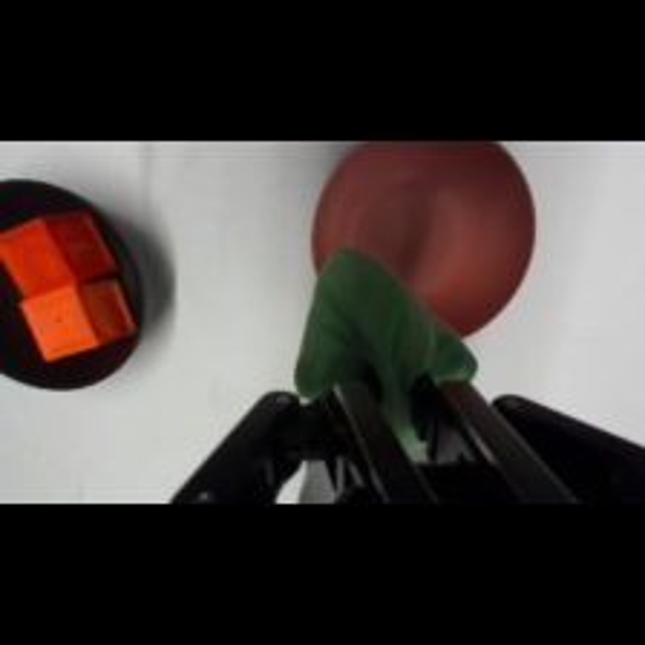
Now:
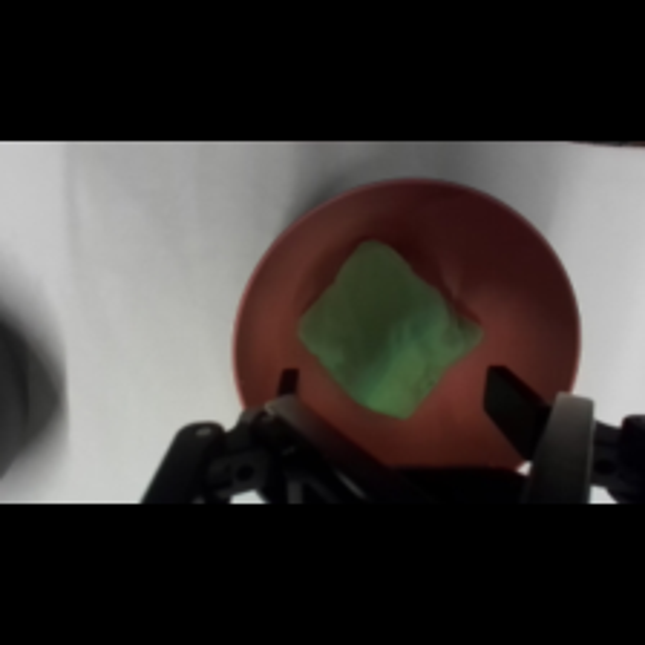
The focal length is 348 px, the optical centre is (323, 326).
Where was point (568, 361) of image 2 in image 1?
[527, 243]
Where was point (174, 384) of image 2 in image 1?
[253, 281]
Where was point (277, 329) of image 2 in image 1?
[332, 233]
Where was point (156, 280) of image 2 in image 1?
[243, 204]
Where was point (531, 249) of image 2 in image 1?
[503, 168]
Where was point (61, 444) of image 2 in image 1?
[171, 328]
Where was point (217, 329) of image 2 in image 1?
[285, 240]
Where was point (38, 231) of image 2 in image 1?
[161, 169]
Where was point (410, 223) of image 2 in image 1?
[424, 157]
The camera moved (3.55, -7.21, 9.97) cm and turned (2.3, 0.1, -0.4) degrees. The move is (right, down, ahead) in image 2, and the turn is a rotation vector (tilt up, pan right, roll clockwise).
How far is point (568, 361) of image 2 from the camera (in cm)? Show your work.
Same point in image 1: (527, 243)
Lens distortion: small
With the camera's turn undone = (527, 243) rotated by (-2.3, -0.1, 0.4) degrees = (525, 259)
Parallax in y = 259 − 361 = -102 px
Pixels from centre = 259 − 326 = -67 px
Depth = (focal length × move down − pixels from centre × move ahead) ÷ parallax = (348 × (-7.21) − (-67) × 9.97) ÷ (-102) = (-2509.08 − (-667.99)) ÷ (-102) = -1841.09 ÷ (-102) = 18.0 cm
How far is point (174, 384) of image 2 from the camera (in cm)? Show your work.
Same point in image 1: (253, 281)
Lens distortion: small
With the camera's turn undone = (253, 281) rotated by (-2.3, -0.1, 0.4) degrees = (253, 295)
Parallax in y = 295 − 384 = -89 px
Pixels from centre = 295 − 326 = -31 px
Depth = (focal length × move down − pixels from centre × move ahead) ÷ parallax = (348 × (-7.21) − (-31) × 9.97) ÷ (-89) = (-2509.08 − (-309.07)) ÷ (-89) = -2200.01 ÷ (-89) = 24.7 cm
